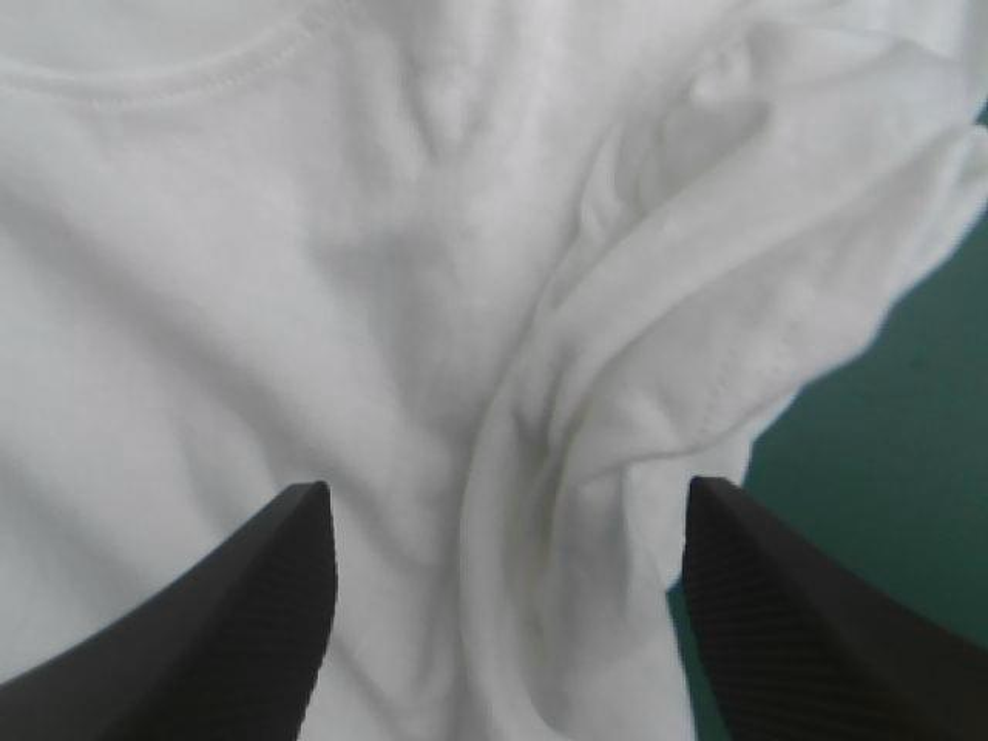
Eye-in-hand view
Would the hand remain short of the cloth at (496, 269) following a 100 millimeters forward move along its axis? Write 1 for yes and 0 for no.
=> 0
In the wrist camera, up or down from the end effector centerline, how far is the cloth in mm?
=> 27 millimeters up.
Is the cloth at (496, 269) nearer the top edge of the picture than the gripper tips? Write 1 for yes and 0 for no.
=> 1.
